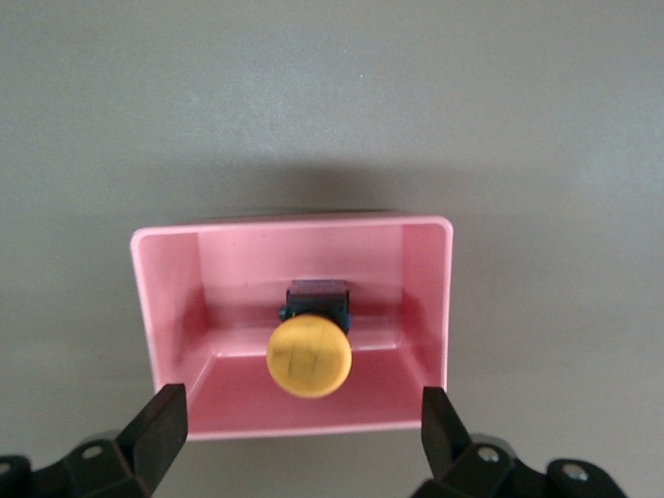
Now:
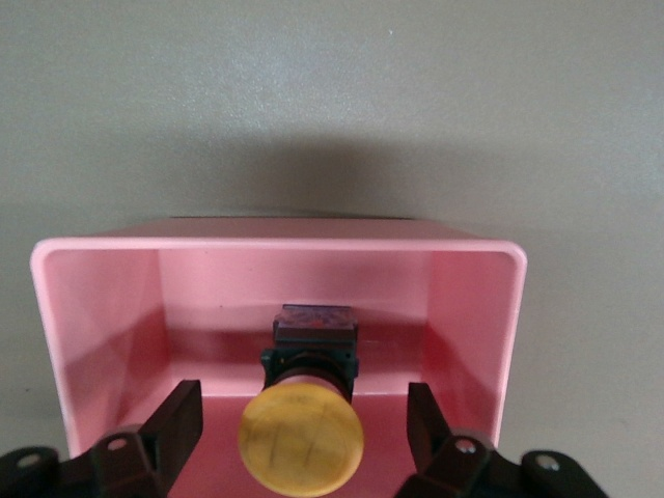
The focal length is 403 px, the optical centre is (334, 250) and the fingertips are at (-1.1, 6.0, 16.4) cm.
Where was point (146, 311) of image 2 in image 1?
[193, 288]
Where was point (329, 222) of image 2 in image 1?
[324, 214]
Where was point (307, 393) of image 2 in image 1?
[311, 321]
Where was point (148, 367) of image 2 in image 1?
[195, 332]
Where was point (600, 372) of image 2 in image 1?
[544, 326]
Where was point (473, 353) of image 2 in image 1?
[426, 302]
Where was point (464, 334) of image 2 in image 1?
[420, 290]
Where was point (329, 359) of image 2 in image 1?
[327, 310]
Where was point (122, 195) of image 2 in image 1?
[171, 203]
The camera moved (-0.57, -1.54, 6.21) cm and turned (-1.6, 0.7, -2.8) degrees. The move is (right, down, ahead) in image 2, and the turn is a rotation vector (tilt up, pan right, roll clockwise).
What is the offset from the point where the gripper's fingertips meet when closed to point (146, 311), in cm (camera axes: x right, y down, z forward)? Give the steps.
In image 1: (193, 288)
Lens distortion: small
Corrected for the turn = (193, 288) rotated by (1.6, -0.7, 2.8) degrees = (186, 270)
Parallax in y = 270 - 311 = -41 px
Pixels from centre = 270 - 250 = 20 px
Depth = (focal length * move down - pixels from centre * move ahead) / parallax = (403 * (-1.54) - 20 * 6.21) / (-41) = (-620.62 - 124.2) / (-41) = -744.82 / (-41) = 18.2 cm
Right of the camera = (x - centre x) * depth / focal length = (146 - 334) * 18.2 / 403 = -8.5 cm
Down from the camera = (y - centre y) * depth / focal length = (311 - 250) * 18.2 / 403 = 2.8 cm
Offset = (right, down, depth) - fingertips = (-8.5, 2.8, 18.2) - (-1.1, 6.0, 16.4) = (-7.4, -3.2, 1.8) cm
Between the fingers? no
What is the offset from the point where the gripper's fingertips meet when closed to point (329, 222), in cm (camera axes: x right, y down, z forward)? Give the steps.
In image 1: (324, 214)
Lens distortion: small
Corrected for the turn = (324, 214) rotated by (1.6, -0.7, 2.8) degrees = (321, 202)
Parallax in y = 202 - 222 = -20 px
Pixels from centre = 202 - 250 = -48 px
Depth = (focal length * move down - pixels from centre * move ahead) / parallax = (403 * (-1.54) - (-48) * 6.21) / (-20) = (-620.62 - (-298.08)) / (-20) = -322.54 / (-20) = 16.1 cm
Right of the camera = (x - centre x) * depth / focal length = (329 - 334) * 16.1 / 403 = -0.2 cm
Down from the camera = (y - centre y) * depth / focal length = (222 - 250) * 16.1 / 403 = -1.1 cm
Offset = (right, down, depth) - fingertips = (-0.2, -1.1, 16.1) - (-1.1, 6.0, 16.4) = (0.9, -7.1, -0.3) cm
Between the fingers? no
